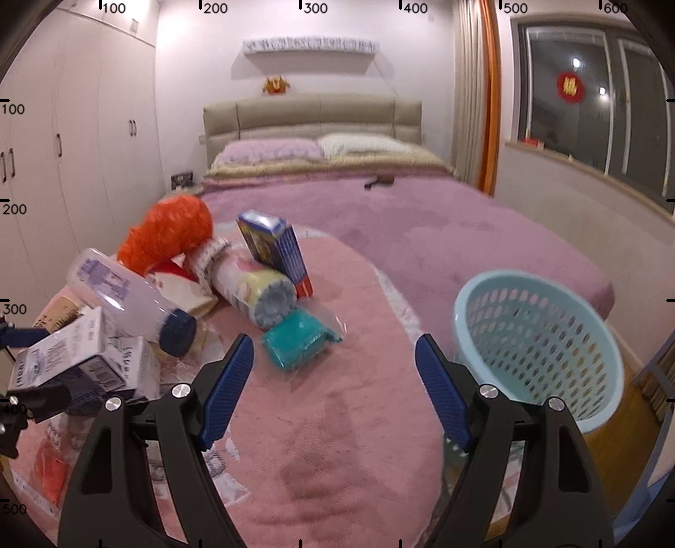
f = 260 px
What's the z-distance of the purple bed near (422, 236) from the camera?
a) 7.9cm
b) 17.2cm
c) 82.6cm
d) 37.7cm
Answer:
c) 82.6cm
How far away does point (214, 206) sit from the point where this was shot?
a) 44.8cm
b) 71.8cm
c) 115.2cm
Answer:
c) 115.2cm
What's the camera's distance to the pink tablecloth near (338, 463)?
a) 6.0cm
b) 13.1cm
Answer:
b) 13.1cm
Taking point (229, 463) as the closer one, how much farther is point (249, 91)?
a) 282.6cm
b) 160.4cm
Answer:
b) 160.4cm
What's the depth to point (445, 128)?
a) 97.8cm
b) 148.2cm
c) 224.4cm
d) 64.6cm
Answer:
c) 224.4cm
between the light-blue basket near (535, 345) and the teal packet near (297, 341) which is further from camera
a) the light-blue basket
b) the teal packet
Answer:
a) the light-blue basket
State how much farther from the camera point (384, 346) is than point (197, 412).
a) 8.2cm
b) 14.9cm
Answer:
b) 14.9cm
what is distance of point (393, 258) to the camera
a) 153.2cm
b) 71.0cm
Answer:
b) 71.0cm
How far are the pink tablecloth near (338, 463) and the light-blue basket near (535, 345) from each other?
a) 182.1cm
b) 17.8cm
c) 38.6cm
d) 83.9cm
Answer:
c) 38.6cm
